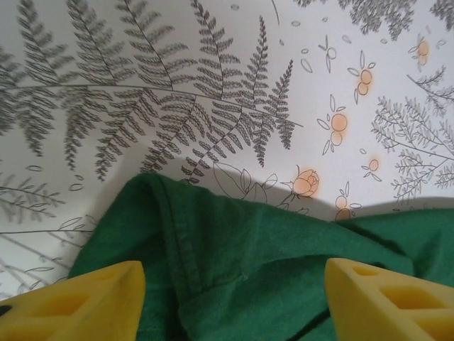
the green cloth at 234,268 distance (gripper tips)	1.7 centimeters
